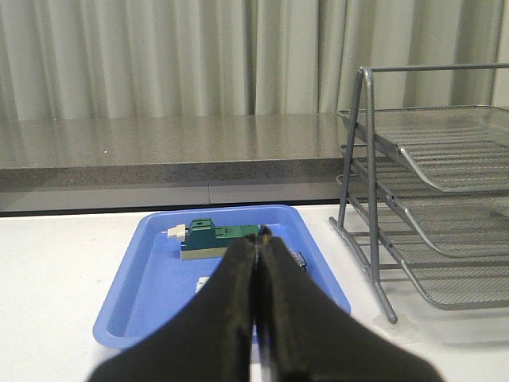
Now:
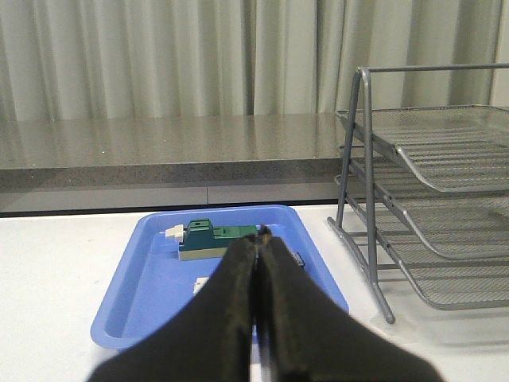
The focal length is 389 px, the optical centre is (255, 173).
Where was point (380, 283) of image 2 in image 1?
[382, 283]
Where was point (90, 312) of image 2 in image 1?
[92, 311]
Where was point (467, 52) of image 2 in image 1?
[468, 51]
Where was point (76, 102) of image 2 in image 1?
[78, 102]
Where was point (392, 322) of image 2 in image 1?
[394, 322]
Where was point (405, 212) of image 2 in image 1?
[407, 211]
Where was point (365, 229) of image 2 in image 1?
[367, 229]
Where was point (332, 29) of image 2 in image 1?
[333, 29]
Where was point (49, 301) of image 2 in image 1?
[51, 300]
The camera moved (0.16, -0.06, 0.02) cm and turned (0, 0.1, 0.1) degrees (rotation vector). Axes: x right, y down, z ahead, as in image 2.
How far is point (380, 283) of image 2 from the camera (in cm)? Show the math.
Same point in image 1: (382, 283)
Lens distortion: small
With the camera's turn undone = (382, 283) rotated by (0, -0.1, -0.1) degrees = (381, 283)
Disparity in x = 381 - 380 = 1 px, too small to triangulate
Depth ≈ 50.0 cm
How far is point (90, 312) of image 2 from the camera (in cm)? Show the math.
Same point in image 1: (92, 311)
Lens distortion: small
With the camera's turn undone = (92, 311) rotated by (0, -0.1, -0.1) degrees = (91, 311)
Disparity in x = 91 - 90 = 1 px, too small to triangulate
Depth ≈ 46.2 cm
